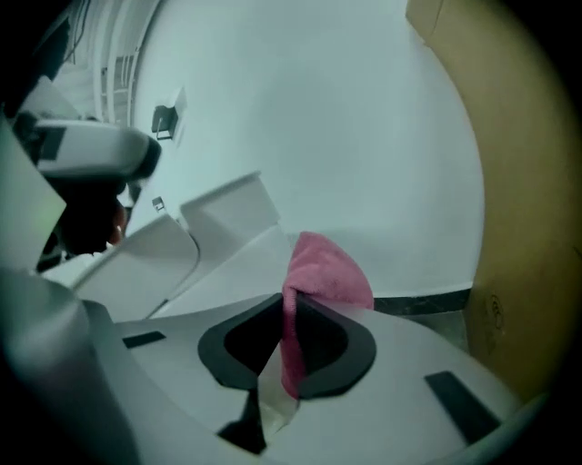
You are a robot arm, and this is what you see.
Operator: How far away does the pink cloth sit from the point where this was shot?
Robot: 10.5 cm.
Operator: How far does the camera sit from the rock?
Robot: No rock in view, so I can't say.
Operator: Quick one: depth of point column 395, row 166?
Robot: 18.7 cm.
